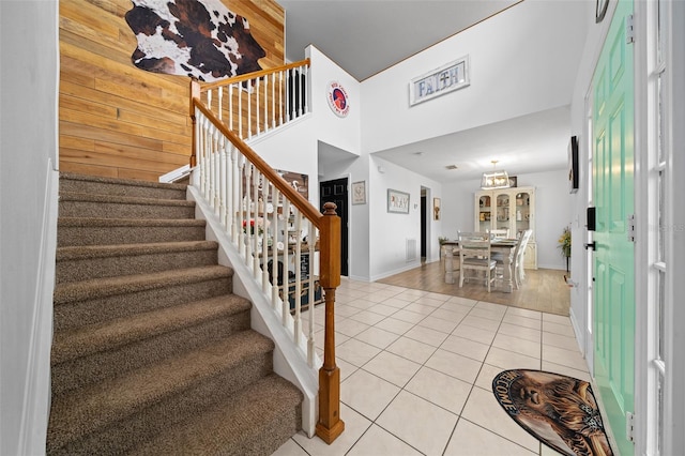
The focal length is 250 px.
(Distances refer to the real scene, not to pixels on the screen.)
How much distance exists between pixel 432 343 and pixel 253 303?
1.60 m

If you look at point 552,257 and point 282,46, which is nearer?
point 282,46

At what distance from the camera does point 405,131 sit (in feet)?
13.5

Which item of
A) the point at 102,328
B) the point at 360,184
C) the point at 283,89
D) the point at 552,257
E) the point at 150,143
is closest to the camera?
the point at 102,328

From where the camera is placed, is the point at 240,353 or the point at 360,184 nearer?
the point at 240,353

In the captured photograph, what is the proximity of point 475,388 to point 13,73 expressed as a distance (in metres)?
2.37

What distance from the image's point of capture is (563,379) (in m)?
1.71

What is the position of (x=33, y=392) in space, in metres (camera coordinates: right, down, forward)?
(-0.81, 0.43, 0.66)

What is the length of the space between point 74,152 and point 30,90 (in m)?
2.49

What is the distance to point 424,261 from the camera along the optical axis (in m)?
6.92

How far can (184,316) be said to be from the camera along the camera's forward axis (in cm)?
130

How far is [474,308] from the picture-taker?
309cm

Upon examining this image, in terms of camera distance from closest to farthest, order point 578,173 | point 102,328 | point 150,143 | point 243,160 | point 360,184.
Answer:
point 102,328 → point 243,160 → point 578,173 → point 150,143 → point 360,184

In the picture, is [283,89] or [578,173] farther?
[283,89]

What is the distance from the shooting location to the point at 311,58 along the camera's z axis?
387 cm

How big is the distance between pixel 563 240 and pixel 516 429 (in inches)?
224

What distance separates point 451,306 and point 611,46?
269 centimetres

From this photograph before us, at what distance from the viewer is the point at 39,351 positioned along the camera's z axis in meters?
0.75

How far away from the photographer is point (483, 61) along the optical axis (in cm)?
332

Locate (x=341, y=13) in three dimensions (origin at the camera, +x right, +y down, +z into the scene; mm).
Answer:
(-9, -3439, 4059)

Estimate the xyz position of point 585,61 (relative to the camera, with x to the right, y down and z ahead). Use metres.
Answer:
(1.92, -1.31, 1.99)

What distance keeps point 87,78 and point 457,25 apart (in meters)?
5.20

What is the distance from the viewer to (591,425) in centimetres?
133
